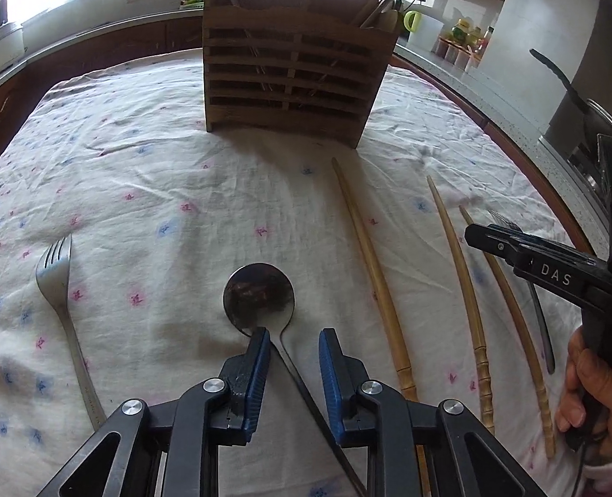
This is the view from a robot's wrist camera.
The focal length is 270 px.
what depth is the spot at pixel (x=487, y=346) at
Looks like 145 mm.
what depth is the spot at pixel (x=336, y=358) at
Looks like 93 mm.
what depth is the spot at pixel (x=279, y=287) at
Looks like 133 mm.
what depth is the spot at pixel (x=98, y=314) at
Looks like 109 mm.
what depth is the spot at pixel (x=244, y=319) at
Looks like 124 mm.
